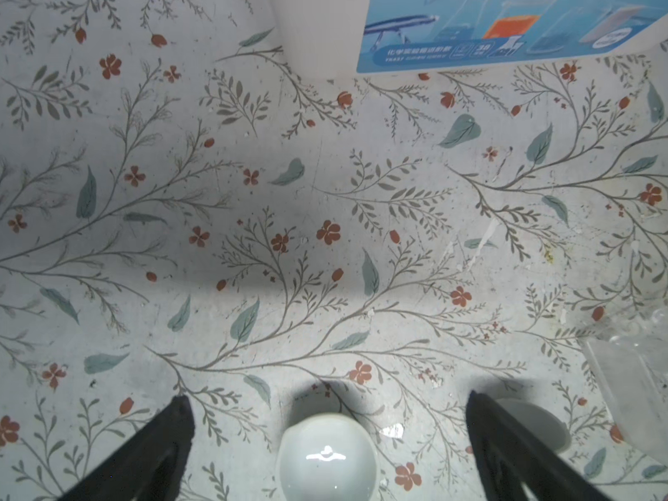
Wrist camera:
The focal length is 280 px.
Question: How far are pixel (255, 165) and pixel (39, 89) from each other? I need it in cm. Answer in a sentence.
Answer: The actual distance between pixel (255, 165) and pixel (39, 89) is close to 16.6 cm.

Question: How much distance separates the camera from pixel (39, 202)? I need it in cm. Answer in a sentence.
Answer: The estimated depth of pixel (39, 202) from the camera is 19.8 cm.

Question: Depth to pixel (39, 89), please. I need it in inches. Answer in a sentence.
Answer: In this image, the depth of pixel (39, 89) is roughly 8.0 in.

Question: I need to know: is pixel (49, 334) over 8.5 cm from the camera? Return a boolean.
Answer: true

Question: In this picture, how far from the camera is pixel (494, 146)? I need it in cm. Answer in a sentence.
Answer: Pixel (494, 146) has a depth from the camera of 21.2 cm.

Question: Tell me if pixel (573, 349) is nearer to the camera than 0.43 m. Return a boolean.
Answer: true

